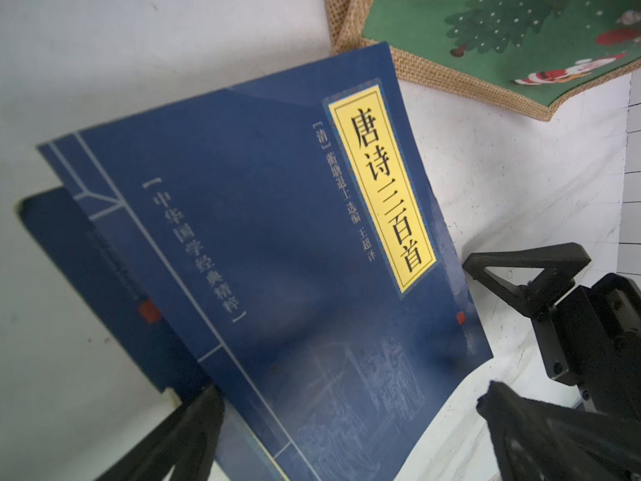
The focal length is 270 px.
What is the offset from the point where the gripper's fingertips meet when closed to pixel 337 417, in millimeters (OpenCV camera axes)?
(-2, 22, 23)

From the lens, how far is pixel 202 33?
0.340ft

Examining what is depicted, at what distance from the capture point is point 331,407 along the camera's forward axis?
0.116 meters

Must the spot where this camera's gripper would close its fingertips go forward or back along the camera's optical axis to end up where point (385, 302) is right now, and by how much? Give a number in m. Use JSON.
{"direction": "forward", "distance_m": 0.034}

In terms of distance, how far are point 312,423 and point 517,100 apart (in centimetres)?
26.1

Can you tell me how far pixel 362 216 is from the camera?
119mm

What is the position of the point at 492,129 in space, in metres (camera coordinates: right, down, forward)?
(0.146, -0.088, 0.214)

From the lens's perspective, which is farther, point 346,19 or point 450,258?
point 450,258

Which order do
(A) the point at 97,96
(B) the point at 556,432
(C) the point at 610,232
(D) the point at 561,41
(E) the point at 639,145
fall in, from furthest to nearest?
(E) the point at 639,145, (C) the point at 610,232, (D) the point at 561,41, (A) the point at 97,96, (B) the point at 556,432

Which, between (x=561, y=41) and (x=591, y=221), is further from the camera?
(x=591, y=221)

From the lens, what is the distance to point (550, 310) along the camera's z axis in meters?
0.190

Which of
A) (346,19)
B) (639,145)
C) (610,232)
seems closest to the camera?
(346,19)

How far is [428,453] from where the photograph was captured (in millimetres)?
190

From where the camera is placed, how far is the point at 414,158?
133 mm

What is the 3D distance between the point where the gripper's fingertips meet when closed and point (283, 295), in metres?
0.040

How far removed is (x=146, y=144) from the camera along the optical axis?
79mm

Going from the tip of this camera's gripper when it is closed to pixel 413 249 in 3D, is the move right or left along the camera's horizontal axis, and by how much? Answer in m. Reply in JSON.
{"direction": "right", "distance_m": 0.039}

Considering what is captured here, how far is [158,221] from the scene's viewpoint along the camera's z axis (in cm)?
8.1

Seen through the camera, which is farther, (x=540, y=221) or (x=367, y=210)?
(x=540, y=221)

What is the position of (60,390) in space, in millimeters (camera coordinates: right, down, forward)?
(-79, 43, 91)

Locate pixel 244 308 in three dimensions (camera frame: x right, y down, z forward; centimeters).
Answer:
(-2.5, 2.2, 9.5)

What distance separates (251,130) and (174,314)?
0.194 feet

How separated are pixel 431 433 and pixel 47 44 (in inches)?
10.50

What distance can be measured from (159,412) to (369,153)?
0.125 metres

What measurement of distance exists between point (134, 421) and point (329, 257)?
0.284 feet

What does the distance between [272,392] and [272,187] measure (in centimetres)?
7.0

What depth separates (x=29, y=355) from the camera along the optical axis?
8.8 cm
